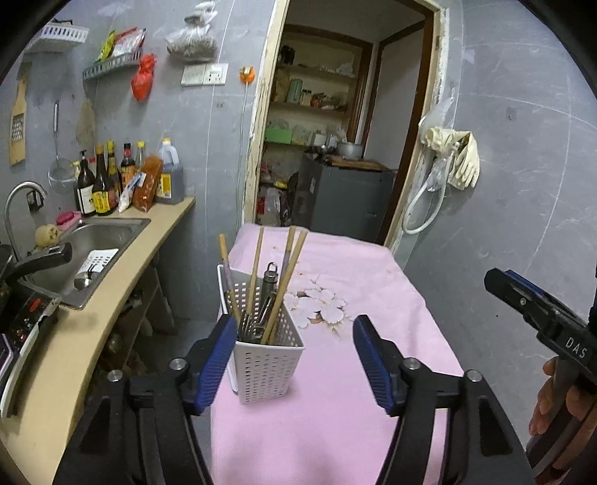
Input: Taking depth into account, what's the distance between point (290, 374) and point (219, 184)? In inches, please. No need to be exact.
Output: 31
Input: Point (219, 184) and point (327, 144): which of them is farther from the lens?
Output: point (327, 144)
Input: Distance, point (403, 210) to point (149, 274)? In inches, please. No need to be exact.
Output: 47
